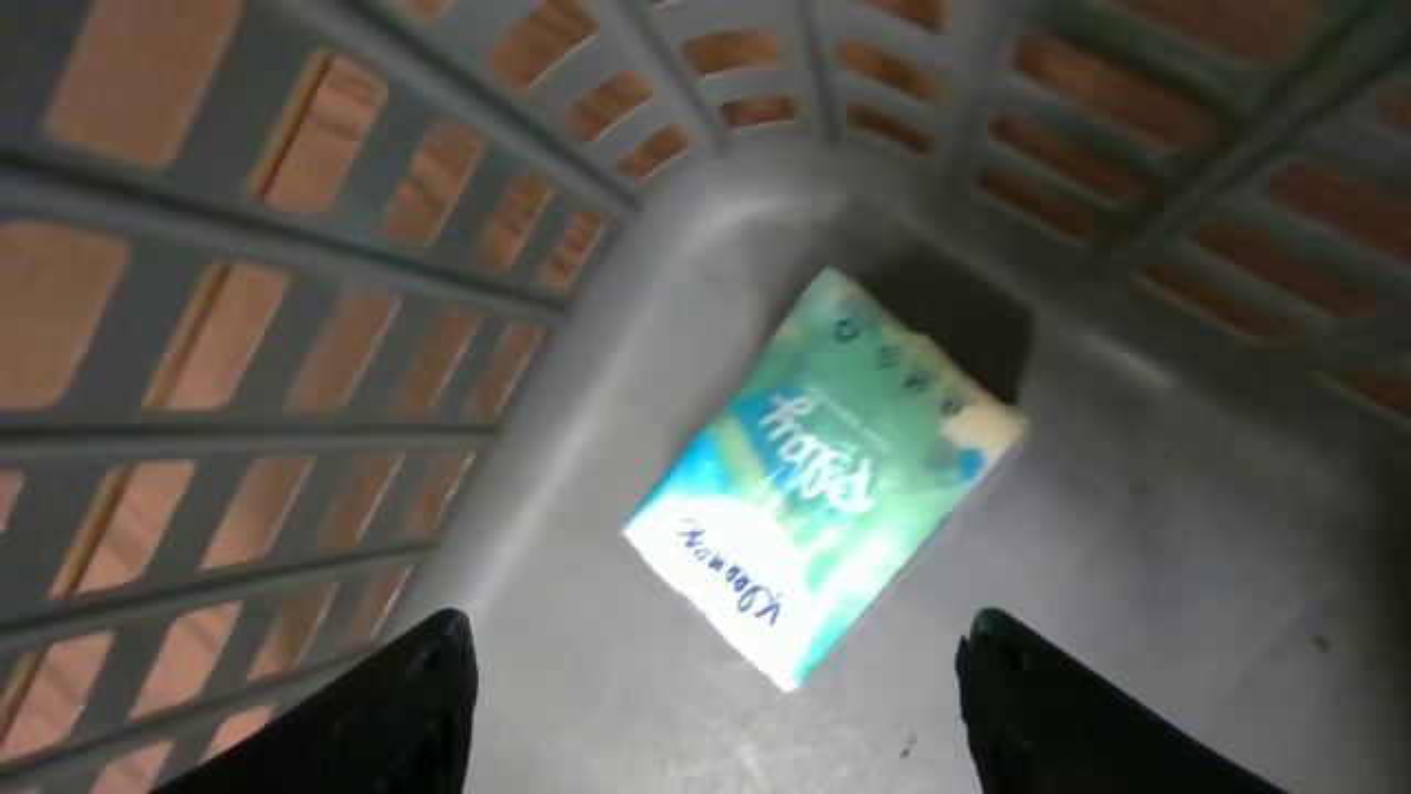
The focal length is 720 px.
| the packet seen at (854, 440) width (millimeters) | 48 |
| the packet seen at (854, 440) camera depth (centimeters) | 14.1 |
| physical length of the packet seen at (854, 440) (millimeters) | 74 |
